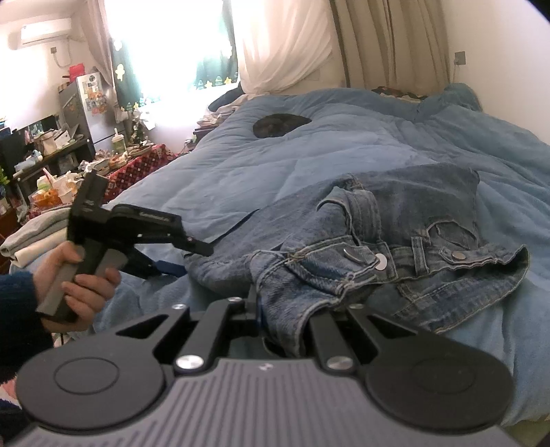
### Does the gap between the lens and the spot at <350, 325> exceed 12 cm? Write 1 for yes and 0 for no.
0

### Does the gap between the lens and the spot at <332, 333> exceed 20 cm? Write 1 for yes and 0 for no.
0

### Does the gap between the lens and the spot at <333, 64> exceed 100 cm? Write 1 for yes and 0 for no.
1

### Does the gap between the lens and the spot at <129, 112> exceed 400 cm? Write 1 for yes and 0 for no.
0

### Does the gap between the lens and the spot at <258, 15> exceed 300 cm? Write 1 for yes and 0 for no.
0

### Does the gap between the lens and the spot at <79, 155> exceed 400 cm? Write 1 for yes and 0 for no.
0

